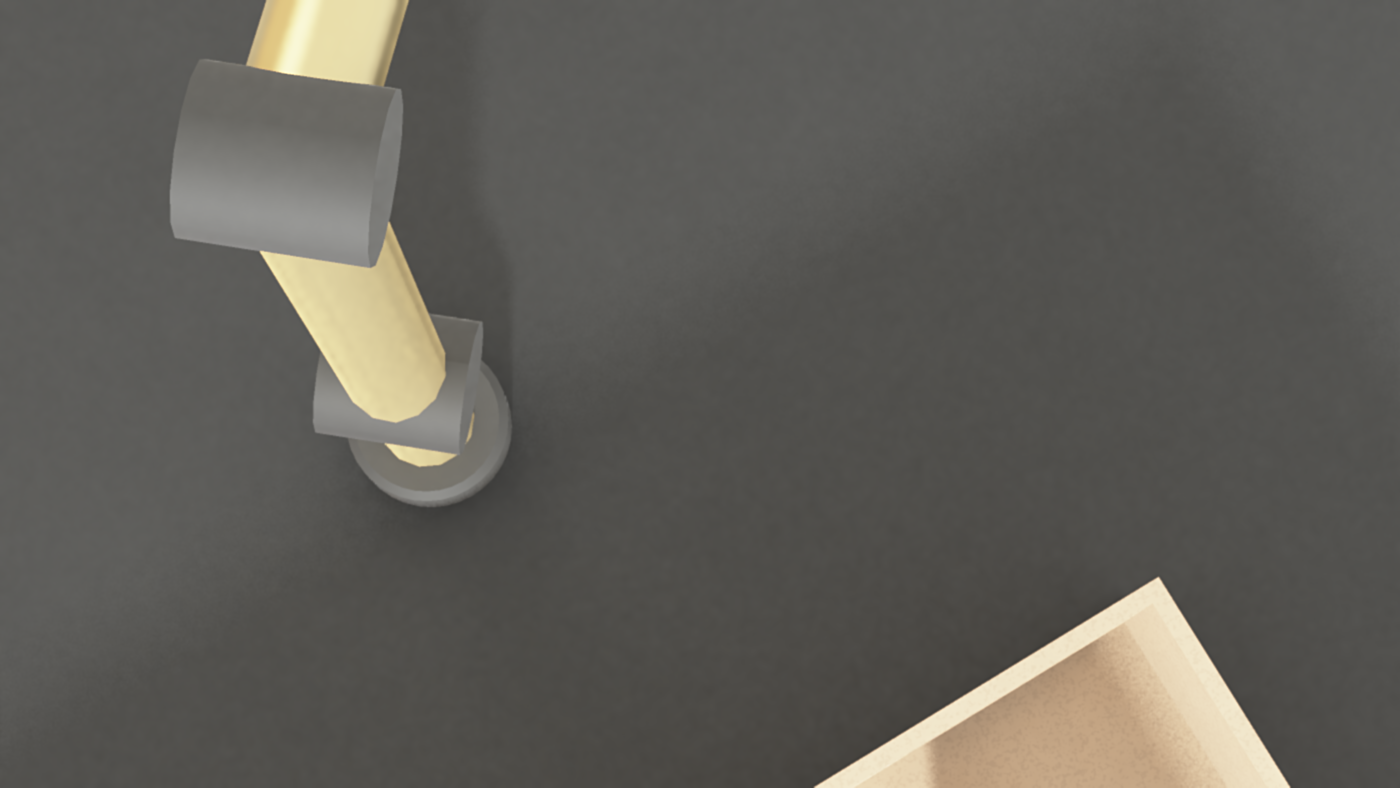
<question>Work out how far point (335, 348) is from the camera's viewpoint.
[A] 0.87m
[B] 1.37m</question>
<answer>B</answer>
<question>Work out how far point (390, 76) is from the camera's viewpoint.
[A] 1.76m
[B] 0.90m</question>
<answer>A</answer>
<question>Work out how far point (358, 49) is from the camera's viewpoint.
[A] 1.16m
[B] 0.56m</question>
<answer>A</answer>
<question>Work out how far point (1229, 705) is from the camera's viewpoint.
[A] 1.60m
[B] 2.41m</question>
<answer>A</answer>
<question>Work out how far point (1107, 578) is from the camera's viewpoint.
[A] 2.84m
[B] 1.72m
[C] 1.05m
[D] 4.67m</question>
<answer>B</answer>
<question>Work out how far point (179, 199) is from the camera's viewpoint.
[A] 1.13m
[B] 2.09m
[C] 3.85m
[D] 7.09m</question>
<answer>A</answer>
<question>Compute the depth of point (334, 101) in camera coordinates.
[A] 3.45m
[B] 6.02m
[C] 1.13m
[D] 1.98m</question>
<answer>C</answer>
<question>Any idea how far point (334, 101) is from point (358, 49)?
[A] 0.06m
[B] 0.03m
[C] 0.11m
[D] 0.02m</question>
<answer>B</answer>
